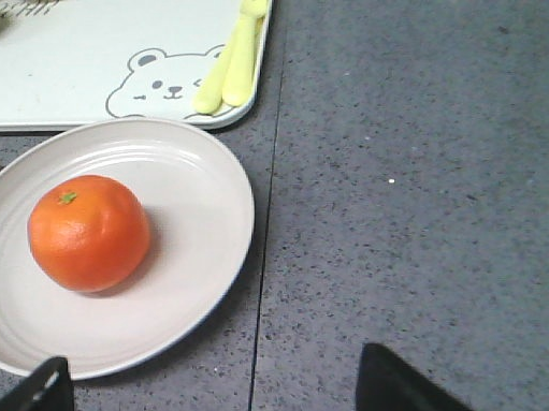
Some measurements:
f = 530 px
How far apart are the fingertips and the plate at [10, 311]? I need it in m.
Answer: I'd put it at 0.25 m.
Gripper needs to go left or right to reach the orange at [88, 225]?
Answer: Pretty sure it's left.
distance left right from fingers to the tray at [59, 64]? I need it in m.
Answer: I'd say 0.15 m left.
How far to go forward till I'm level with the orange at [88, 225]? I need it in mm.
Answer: 182 mm forward.
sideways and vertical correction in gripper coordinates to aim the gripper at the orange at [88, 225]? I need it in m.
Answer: You'd move 0.07 m left and 0.02 m down.
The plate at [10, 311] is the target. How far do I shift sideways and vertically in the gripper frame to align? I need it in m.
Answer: It's 0.13 m left and 0.08 m down.
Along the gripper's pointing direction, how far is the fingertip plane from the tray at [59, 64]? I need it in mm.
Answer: 419 mm.
